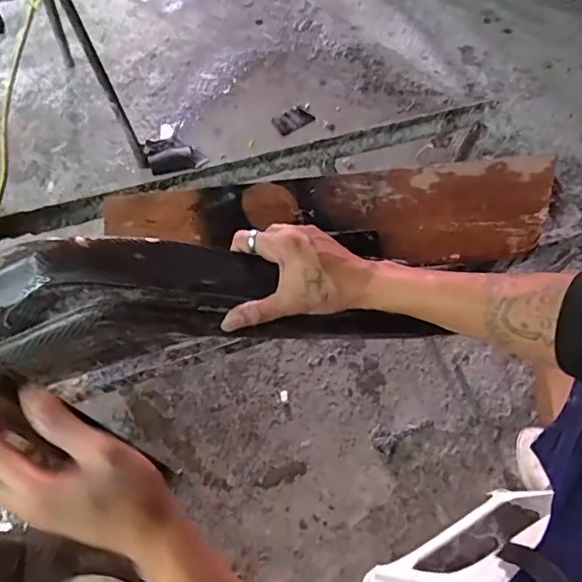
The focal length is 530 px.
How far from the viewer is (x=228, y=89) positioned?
1.531 m

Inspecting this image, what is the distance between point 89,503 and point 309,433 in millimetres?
792

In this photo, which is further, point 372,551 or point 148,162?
point 148,162

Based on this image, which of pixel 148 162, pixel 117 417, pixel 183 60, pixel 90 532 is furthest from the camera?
pixel 183 60

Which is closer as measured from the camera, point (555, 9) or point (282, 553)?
point (282, 553)

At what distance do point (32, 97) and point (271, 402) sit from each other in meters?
1.162

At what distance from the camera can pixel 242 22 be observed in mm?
1671

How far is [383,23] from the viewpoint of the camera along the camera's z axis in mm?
1658

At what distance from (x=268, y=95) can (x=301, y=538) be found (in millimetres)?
1162

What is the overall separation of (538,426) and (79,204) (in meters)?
0.985

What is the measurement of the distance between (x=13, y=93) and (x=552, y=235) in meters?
1.527

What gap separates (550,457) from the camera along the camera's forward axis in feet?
2.122

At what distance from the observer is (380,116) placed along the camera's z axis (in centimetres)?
146.4

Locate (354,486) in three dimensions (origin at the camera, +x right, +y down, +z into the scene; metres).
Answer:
(0.127, 0.392, 1.061)

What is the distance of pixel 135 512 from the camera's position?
0.343 m

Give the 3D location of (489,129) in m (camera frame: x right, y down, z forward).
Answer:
(0.282, -0.229, 0.751)

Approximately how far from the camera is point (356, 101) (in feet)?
4.935

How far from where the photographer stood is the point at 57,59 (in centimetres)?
163.4

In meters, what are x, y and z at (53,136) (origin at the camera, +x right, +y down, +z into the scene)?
(-0.659, -0.430, 1.469)

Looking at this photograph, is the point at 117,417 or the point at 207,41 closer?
the point at 117,417

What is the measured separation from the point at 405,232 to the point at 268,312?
0.247m

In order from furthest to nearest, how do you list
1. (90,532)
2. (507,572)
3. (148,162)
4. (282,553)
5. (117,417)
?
(148,162)
(117,417)
(282,553)
(507,572)
(90,532)

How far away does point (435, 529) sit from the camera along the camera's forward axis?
40.06 inches
